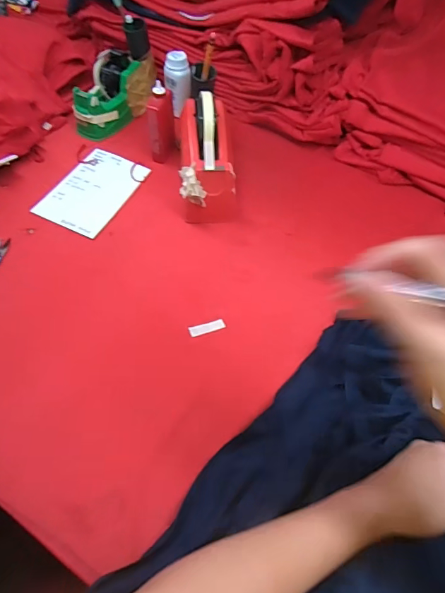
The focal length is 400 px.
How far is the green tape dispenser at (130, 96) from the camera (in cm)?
69.2
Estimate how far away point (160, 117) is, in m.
0.615
